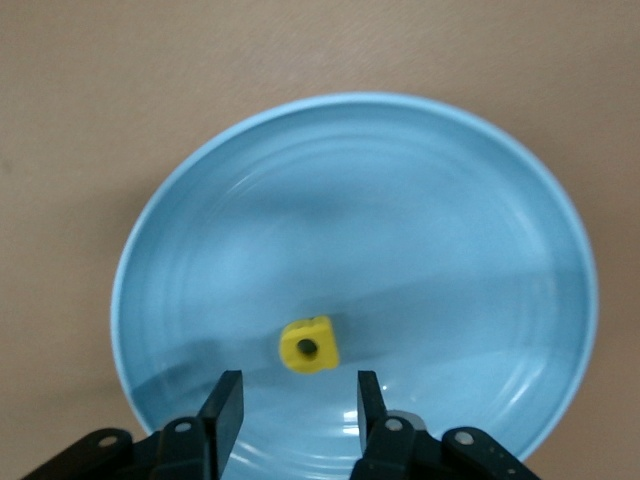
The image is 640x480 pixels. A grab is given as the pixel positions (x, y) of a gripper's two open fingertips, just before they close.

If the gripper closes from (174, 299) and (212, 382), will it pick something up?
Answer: No

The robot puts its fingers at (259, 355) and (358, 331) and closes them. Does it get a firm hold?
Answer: Yes

